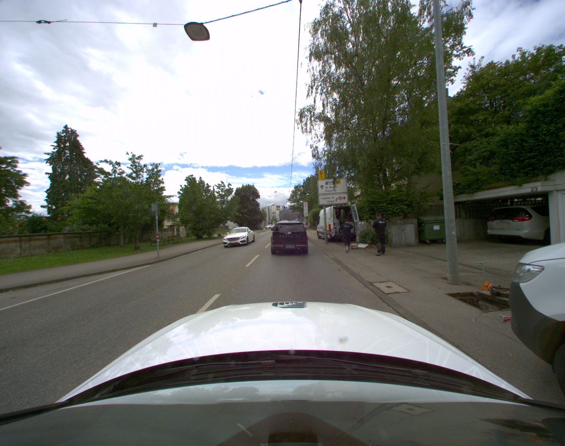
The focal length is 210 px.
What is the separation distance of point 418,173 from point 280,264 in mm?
13321

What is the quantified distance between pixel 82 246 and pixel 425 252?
2295 cm

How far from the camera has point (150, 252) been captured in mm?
14040

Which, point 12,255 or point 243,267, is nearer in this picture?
point 243,267

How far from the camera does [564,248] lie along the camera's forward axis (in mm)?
1586

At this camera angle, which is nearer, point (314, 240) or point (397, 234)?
point (397, 234)

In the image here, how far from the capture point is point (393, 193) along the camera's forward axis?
11034 mm

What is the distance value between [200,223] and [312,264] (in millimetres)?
19559

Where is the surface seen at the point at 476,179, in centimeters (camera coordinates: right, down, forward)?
(915, -203, 1020)

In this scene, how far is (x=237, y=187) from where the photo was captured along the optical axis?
5208 centimetres

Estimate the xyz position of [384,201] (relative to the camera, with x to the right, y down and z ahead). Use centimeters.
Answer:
(572, -117, 1228)

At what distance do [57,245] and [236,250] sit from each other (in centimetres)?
1263

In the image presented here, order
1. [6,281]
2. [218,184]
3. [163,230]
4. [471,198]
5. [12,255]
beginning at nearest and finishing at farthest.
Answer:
[6,281] < [471,198] < [12,255] < [218,184] < [163,230]

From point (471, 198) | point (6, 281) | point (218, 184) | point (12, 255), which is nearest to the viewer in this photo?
point (6, 281)

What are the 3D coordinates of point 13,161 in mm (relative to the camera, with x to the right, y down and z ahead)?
(-40960, -9003, 31704)

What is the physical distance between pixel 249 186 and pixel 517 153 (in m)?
48.5

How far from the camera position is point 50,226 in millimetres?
20369

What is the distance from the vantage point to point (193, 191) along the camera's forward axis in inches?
899

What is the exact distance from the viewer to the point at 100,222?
19359 mm

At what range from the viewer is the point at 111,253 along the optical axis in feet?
44.1

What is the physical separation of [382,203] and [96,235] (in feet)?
72.8

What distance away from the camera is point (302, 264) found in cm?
782

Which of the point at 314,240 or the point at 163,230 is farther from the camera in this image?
the point at 163,230
